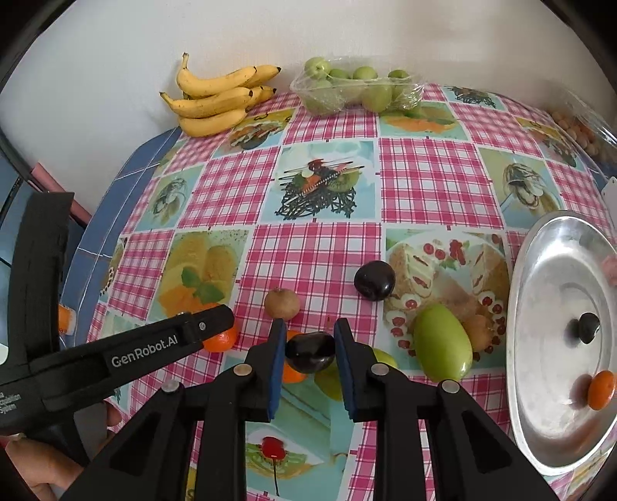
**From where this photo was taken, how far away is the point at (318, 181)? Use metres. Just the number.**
0.241

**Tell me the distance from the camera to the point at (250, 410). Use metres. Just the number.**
0.064

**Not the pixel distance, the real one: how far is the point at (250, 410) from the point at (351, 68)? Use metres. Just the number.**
0.447

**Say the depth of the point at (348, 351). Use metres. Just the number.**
0.091

